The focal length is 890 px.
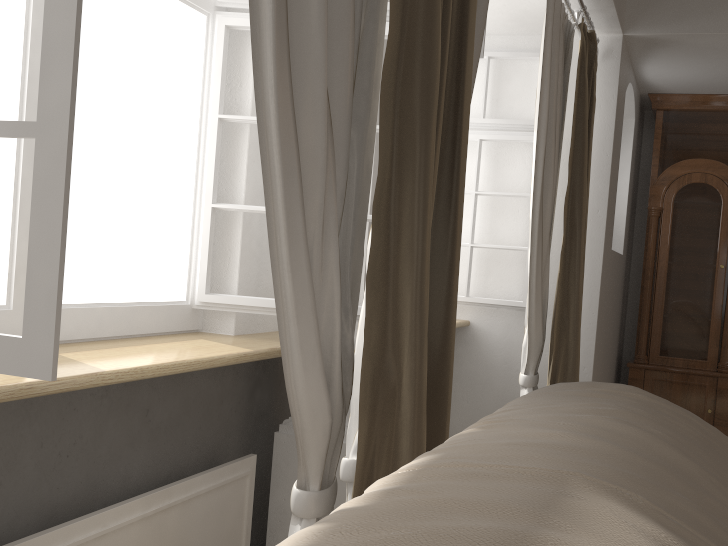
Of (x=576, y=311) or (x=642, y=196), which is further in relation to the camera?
(x=642, y=196)

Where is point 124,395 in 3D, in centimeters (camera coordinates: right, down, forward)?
(-61, 31, 227)

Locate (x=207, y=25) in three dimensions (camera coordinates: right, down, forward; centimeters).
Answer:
(-48, -75, 273)

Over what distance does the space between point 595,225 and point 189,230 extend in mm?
2418

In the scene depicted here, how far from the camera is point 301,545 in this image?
57 cm

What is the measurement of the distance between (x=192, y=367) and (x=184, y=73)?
1.07 metres

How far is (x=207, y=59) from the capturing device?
2731 mm

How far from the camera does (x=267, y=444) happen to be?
3.07 metres

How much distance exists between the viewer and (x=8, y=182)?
2032mm

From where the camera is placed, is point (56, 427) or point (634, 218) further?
point (634, 218)

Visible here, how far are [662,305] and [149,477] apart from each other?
163 inches

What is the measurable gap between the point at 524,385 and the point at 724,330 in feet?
7.28

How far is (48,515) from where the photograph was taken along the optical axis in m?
2.03

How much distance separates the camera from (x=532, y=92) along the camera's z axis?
15.0ft

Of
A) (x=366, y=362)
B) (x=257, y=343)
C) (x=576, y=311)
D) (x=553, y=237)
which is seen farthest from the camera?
(x=553, y=237)

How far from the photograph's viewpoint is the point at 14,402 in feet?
6.26

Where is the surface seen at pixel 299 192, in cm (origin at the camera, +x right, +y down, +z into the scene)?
(-11, -13, 145)

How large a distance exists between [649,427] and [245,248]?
189 cm

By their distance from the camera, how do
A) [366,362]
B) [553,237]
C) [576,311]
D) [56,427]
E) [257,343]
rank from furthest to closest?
1. [553,237]
2. [576,311]
3. [257,343]
4. [56,427]
5. [366,362]

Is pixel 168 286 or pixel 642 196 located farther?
pixel 642 196

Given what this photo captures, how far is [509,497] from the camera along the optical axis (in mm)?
656

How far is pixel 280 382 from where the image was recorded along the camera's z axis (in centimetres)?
312

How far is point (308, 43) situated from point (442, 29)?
1.88 feet
